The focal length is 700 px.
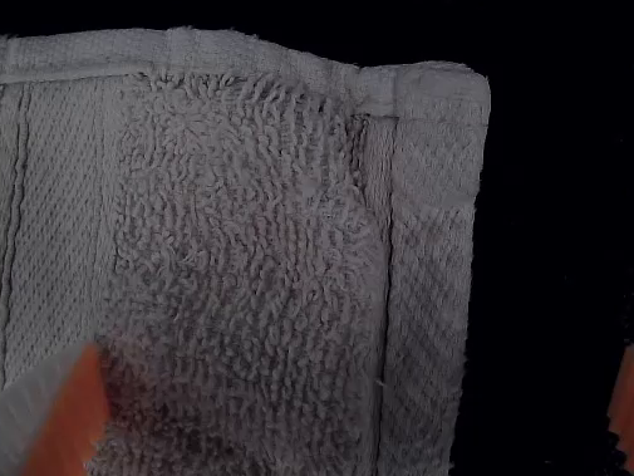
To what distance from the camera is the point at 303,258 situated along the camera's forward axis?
5.21 inches

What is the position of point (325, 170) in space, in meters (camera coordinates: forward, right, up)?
(0.131, 0.002, 0.013)

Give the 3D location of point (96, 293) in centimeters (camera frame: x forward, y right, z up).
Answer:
(13.9, -4.7, -1.1)

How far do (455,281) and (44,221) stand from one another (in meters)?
0.086

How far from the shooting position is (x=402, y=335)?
0.133m

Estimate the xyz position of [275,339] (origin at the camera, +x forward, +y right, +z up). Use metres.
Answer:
(0.133, -0.008, -0.020)

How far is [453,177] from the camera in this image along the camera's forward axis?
0.420ft

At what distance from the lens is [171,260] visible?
136 millimetres

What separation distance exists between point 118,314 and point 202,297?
0.019m

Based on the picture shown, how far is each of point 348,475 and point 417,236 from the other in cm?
5.0

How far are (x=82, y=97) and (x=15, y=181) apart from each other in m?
0.024

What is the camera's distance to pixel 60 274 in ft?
0.458

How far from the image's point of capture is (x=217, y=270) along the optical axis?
5.30 inches

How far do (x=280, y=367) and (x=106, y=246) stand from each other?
4.4 cm

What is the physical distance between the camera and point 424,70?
0.417 feet

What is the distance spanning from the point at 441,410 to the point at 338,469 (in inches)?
0.95

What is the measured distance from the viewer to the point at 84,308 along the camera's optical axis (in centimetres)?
13.9

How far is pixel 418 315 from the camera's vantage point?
13.2 centimetres
